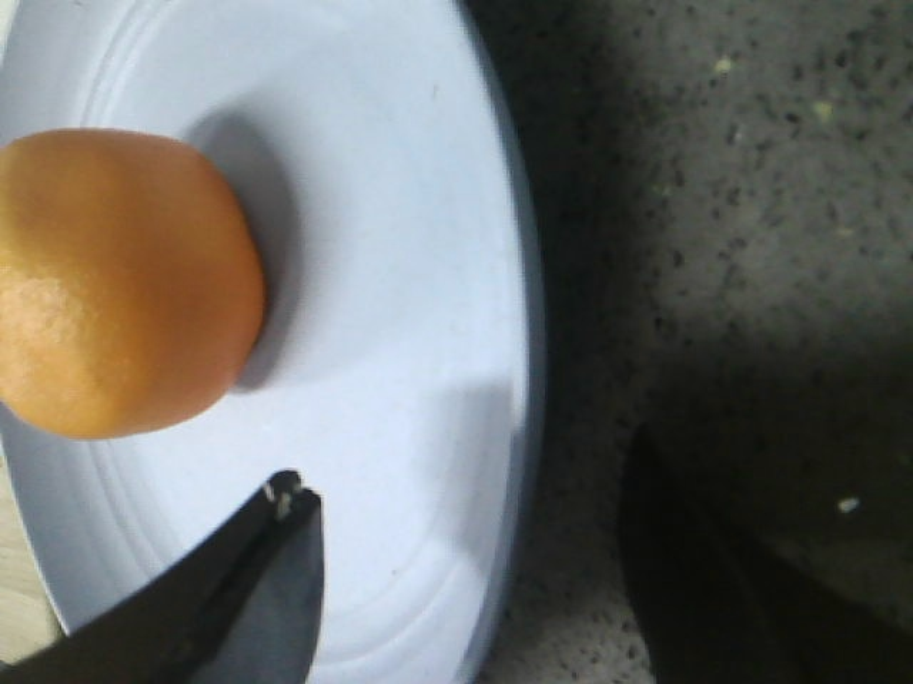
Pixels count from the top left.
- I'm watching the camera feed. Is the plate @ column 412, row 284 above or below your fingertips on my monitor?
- above
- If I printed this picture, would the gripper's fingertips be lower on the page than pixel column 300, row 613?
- no
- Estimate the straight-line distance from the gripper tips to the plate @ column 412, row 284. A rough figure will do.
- 0.05 m
